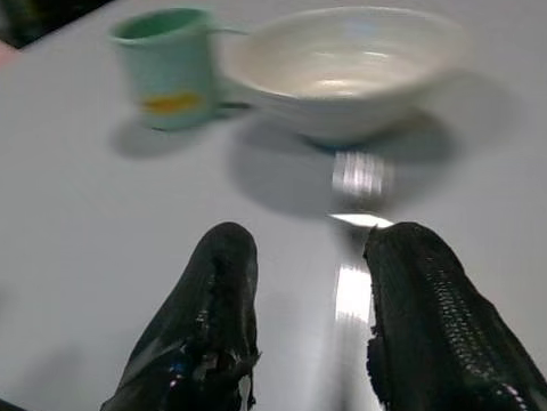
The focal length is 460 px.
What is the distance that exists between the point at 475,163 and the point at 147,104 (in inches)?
10.39

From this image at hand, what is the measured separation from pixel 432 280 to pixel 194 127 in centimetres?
35.0

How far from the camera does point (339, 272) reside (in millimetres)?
256

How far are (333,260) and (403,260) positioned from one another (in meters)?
0.186

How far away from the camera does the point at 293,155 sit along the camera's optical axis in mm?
348

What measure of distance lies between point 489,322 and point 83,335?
0.785ft

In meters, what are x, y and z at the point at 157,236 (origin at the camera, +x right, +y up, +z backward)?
(-0.075, -0.020, -0.303)

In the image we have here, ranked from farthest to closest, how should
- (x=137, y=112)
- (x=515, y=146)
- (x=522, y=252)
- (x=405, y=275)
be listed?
(x=137, y=112), (x=515, y=146), (x=522, y=252), (x=405, y=275)

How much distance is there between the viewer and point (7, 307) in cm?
27.7

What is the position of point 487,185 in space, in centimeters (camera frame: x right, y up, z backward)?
(13.6, 1.3, -29.0)

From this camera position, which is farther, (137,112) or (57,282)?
(137,112)

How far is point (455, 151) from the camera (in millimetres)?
322

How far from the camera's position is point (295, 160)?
343 millimetres

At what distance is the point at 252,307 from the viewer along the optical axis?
0.085 meters

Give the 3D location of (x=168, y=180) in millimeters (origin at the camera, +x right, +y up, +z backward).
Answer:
(-79, 19, -348)

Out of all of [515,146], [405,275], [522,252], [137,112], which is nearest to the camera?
[405,275]

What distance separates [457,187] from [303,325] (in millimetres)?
138

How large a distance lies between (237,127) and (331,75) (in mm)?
89

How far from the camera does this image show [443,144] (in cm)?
32.9

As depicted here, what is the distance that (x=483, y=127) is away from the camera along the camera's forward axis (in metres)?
0.338

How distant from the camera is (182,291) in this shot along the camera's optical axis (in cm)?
7.4

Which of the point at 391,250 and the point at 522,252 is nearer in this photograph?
the point at 391,250

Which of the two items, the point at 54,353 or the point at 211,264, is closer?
the point at 211,264
